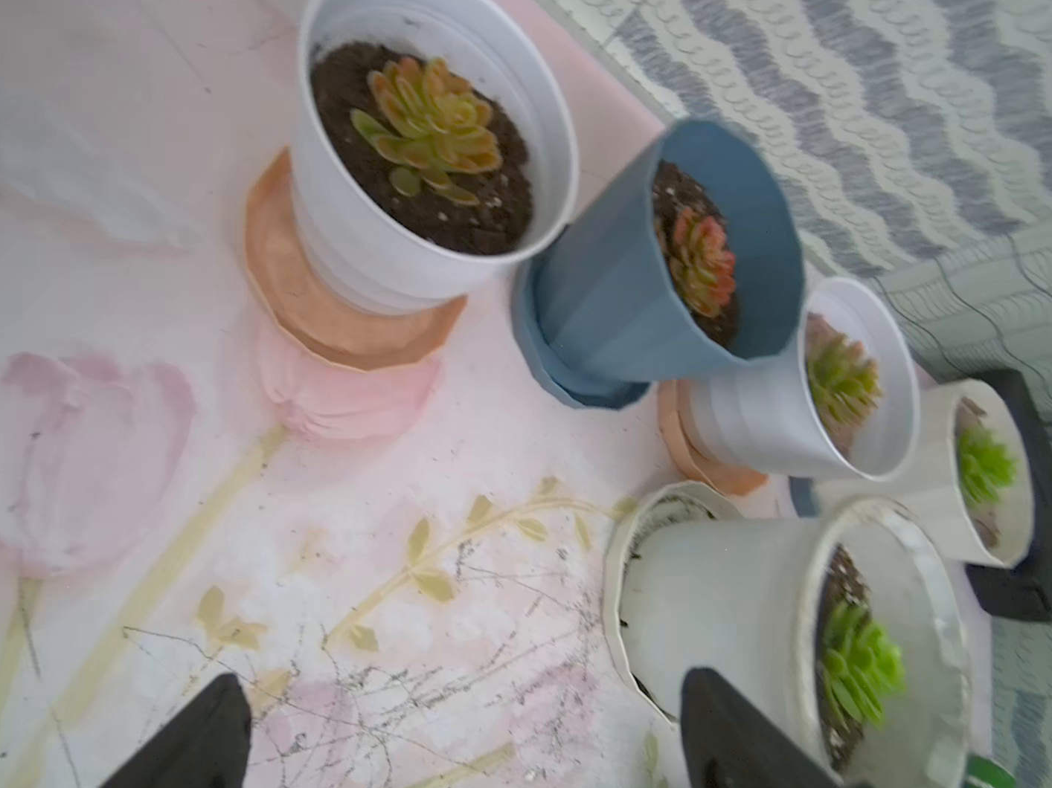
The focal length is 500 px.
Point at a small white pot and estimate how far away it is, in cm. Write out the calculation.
Location: (750, 416)
Endpoints: (741, 464), (904, 343)
Size in pixels = √((904 - 741)² + (464 - 343)²) = 203 px
Actual size ≈ 14.3 cm
Distance from the camera = focal length × actual size / size in pixels = 500 × 14.3 / 203 = 35.2 cm
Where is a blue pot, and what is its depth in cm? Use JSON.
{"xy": [620, 329], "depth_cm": 28.8}
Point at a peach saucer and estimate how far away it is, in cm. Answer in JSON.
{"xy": [363, 342], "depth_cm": 30.3}
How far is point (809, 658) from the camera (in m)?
0.239
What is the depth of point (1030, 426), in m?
0.611
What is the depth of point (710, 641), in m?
0.287
